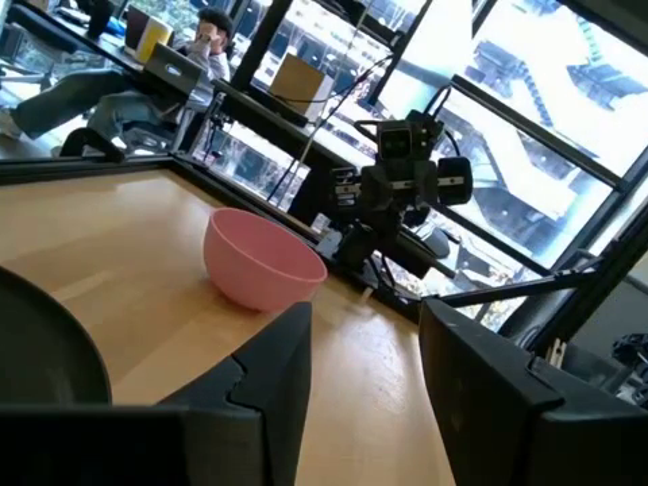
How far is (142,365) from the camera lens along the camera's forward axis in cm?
33.6

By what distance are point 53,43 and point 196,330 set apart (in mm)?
3162

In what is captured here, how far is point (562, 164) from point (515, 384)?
344.6cm

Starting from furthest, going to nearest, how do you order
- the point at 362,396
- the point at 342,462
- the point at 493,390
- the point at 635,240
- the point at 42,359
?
the point at 635,240 → the point at 362,396 → the point at 342,462 → the point at 42,359 → the point at 493,390

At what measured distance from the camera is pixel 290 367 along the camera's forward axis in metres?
0.075

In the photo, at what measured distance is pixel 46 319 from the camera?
0.287 meters

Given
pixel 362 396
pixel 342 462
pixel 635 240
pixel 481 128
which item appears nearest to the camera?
pixel 342 462

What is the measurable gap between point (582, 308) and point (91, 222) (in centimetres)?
71.6

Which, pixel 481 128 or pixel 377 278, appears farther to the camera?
pixel 481 128

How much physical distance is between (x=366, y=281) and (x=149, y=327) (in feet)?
1.443

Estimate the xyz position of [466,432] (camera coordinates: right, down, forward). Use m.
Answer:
(0.027, 0.035, 0.081)

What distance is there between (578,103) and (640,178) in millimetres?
648

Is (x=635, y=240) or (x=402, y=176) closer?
(x=402, y=176)

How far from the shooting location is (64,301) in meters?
0.350

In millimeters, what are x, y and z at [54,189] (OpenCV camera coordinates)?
(-309, -61, 497)

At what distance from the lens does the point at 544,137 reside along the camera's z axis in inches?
118.83

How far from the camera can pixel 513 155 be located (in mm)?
3104

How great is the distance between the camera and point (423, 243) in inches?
40.10

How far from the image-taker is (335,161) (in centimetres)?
105.7

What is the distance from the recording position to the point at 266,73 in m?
1.220

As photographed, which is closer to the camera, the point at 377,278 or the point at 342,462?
the point at 342,462

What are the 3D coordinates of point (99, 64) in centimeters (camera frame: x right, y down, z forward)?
(-140.3, -111.6, 271.1)
